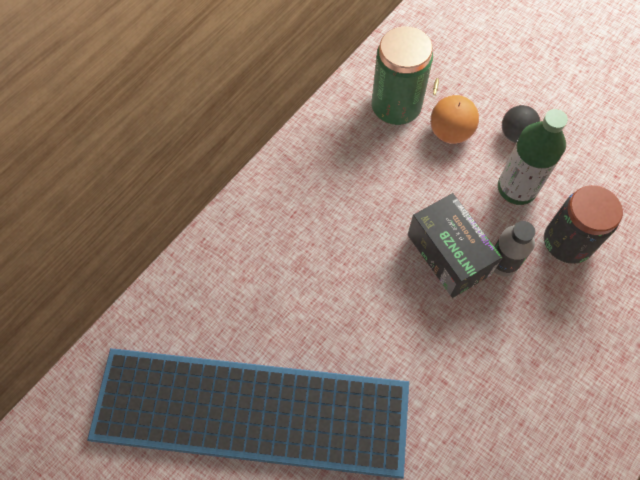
Work out whether the keyboard seen at <253, 412> or the ball seen at <518, 121> is the more distant one. Answer in a sentence.
Answer: Checking the keyboard seen at <253, 412> against the ball seen at <518, 121>, the farther from the camera turns out to be the ball.
Work out whether the bottle seen at <514, 247> or pixel <497, 180> is the more distant one. Answer in a sentence.
Answer: Checking the bottle seen at <514, 247> against pixel <497, 180>, the farther from the camera turns out to be pixel <497, 180>.
Work out whether pixel <373, 51> or pixel <363, 437> is the more distant one. Answer in a sentence.
Answer: Checking pixel <373, 51> against pixel <363, 437>, the farther from the camera turns out to be pixel <373, 51>.
Work out whether pixel <377, 156> or pixel <385, 429> is the more distant one. Answer in a sentence.
Answer: Checking pixel <377, 156> against pixel <385, 429>, the farther from the camera turns out to be pixel <377, 156>.
How far away from the viewer does the box seen at <453, 245> sit? Answer in cm. Answer in a sentence.
Answer: The camera sees the box seen at <453, 245> at a depth of 92.7 centimeters.
I'd like the distance from the camera to pixel <613, 206>. Answer in cm. Answer in a sentence.
Answer: In camera coordinates, pixel <613, 206> has a depth of 90.0 centimeters.
Can you tell how far pixel <105, 375> is from the camera? Answer in cm. Answer in a sentence.
Answer: The range from the camera to pixel <105, 375> is 91.6 centimeters.
